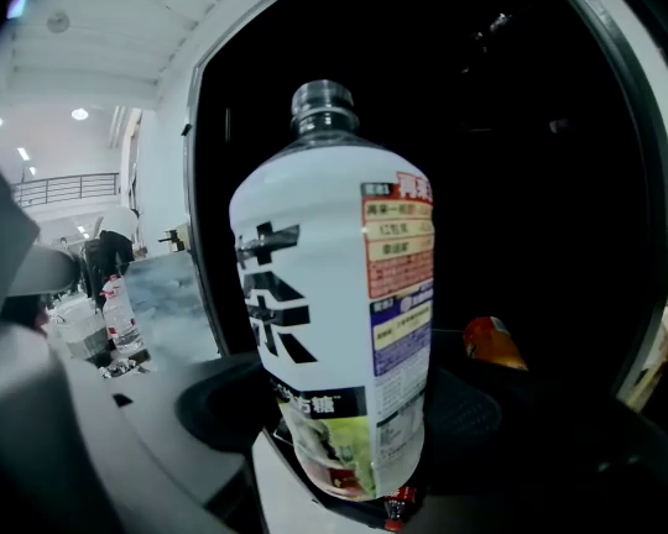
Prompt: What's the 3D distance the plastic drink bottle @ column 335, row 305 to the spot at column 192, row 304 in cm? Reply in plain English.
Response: Around 152.6 centimeters.

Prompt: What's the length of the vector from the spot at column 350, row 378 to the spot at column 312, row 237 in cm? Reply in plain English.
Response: Straight line: 4.4 centimeters.

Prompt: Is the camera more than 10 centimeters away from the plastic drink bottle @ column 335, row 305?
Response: No

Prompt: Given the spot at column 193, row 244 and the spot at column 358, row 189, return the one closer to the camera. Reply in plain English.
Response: The spot at column 358, row 189 sits closer.

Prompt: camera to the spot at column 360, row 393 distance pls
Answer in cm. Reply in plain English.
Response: Roughly 5.4 centimeters.

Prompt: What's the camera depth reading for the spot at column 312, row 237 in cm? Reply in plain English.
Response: The spot at column 312, row 237 sits about 4.7 centimeters away.

